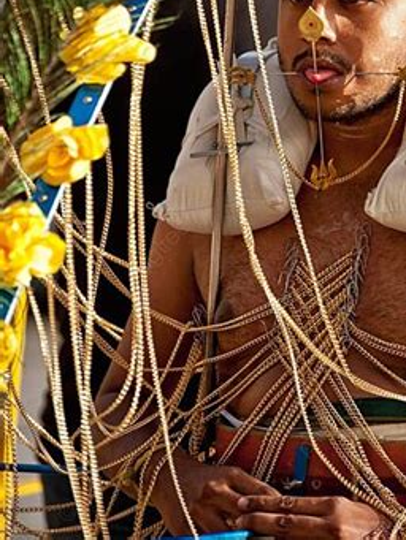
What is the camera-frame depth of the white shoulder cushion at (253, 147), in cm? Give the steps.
Edges: (274, 45), (205, 235)
Physical span across the line of sight ≈ 32.1 cm
Span in the image = √((274 - 205)² + (235 - 45)²) = 202 px
Focal length ≈ 3030 px
Depth = focal length × physical span / span in the image = 3030 × 32.1 / 202 = 481.5 cm
